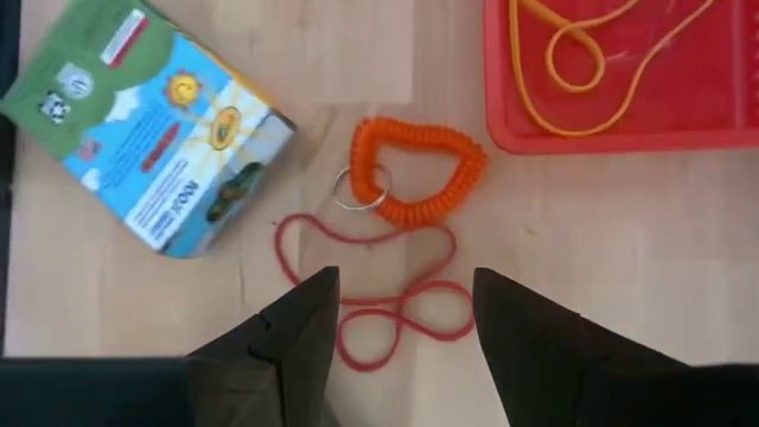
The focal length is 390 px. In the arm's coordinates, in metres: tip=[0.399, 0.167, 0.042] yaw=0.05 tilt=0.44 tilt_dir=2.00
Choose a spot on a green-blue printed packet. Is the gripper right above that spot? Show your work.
Green-blue printed packet: pixel (148, 132)
Where the gripper would land: (421, 266)
Offset right in the picture ≈ -0.104 m
Offset up in the picture ≈ 0.052 m
Picture right, in the arm's axes = (cos(yaw), sin(yaw)) = (cos(0.05), sin(0.05)) = (0.999, 0.050)
Picture up, in the arm's axes = (-sin(yaw), cos(yaw)) = (-0.050, 0.999)
Move = offset right × picture right + offset up × picture up = -0.104 × (0.999, 0.050) + 0.052 × (-0.050, 0.999) = (-0.106, 0.047) m
Target = tip + move = (0.399, 0.167) + (-0.106, 0.047) = (0.293, 0.214) m
Length of the move = √((-0.106)² + 0.047²) = 0.116 m
Lined up (within 0.02 m)? 0.116 ≥ 0.02, so no
